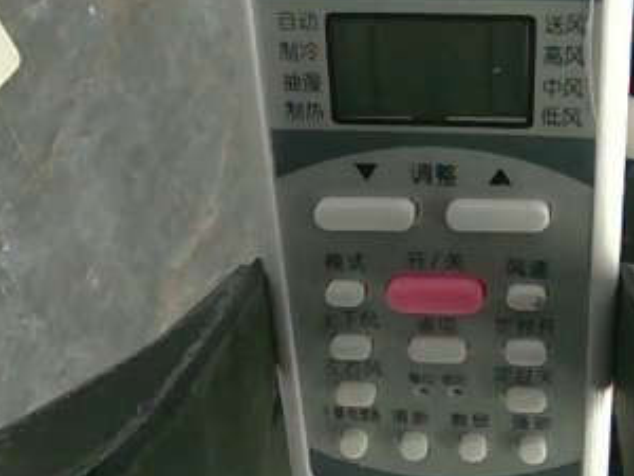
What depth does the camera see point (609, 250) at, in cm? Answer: It's roughly 12.3 cm from the lens.
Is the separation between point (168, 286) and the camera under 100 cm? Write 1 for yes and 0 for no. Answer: 1
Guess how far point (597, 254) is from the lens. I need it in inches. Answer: Point (597, 254) sits about 4.8 in away.
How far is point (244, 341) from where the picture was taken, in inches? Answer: It's 4.7 in away.
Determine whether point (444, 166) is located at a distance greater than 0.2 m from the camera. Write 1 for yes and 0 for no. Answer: 0
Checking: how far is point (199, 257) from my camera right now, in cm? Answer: 56.3 cm from the camera.
